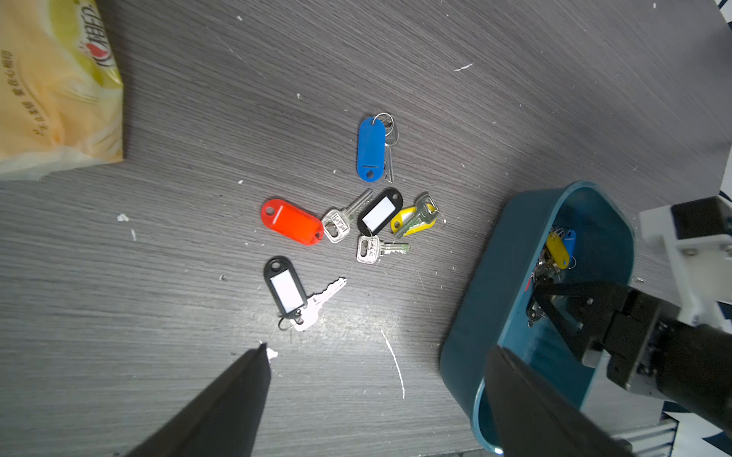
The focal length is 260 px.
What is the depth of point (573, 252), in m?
0.316
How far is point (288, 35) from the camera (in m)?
0.184
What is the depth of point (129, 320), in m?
0.167
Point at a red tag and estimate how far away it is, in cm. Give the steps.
Position in the image: (296, 224)
Edge pixels: (262, 207), (322, 237)
Size in pixels = sqrt((322 - 262)^2 + (237 - 207)^2) = 67 px
Real size ≈ 5.0 cm
Distance = focal length * real size / size in pixels = 260 * 5.0 / 67 = 19.4 cm
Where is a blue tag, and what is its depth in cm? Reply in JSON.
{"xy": [372, 134], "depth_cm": 21.0}
